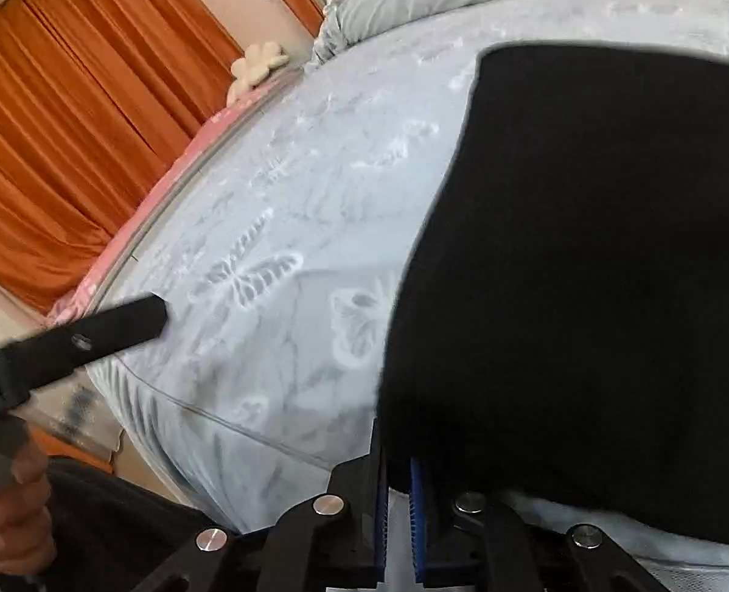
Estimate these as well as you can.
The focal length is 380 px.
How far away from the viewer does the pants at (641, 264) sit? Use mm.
93 mm.
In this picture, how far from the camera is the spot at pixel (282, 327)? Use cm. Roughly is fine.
21 cm.
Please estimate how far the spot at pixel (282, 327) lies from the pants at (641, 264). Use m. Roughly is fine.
0.17 m.
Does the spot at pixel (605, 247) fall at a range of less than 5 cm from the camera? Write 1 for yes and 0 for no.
0
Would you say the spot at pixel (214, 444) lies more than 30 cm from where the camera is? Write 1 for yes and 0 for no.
0
